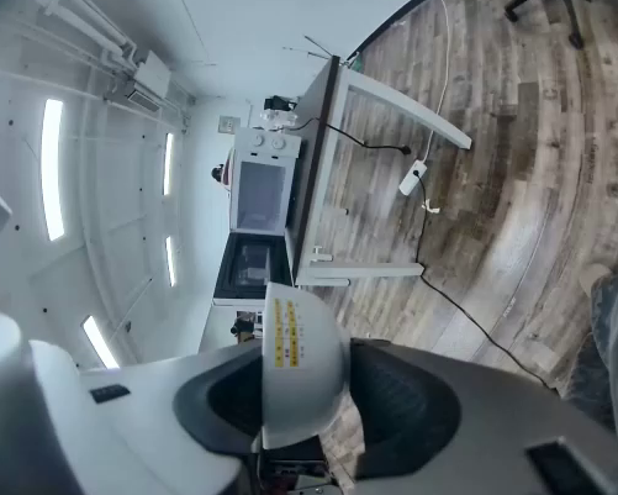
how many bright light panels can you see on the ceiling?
four
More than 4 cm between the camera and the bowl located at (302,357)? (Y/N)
Y
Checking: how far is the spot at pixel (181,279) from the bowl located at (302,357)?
about 598 cm
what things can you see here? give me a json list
["white bowl with yellow and red markings", "gripper", "white microwave-like appliance", "table with white legs", "power strip", "black cable", "ceiling lights", "wood-look floor"]
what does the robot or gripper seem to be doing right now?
it seems to be holding a white bowl, maybe to move it to or from the microwave-like appliance with its door open.
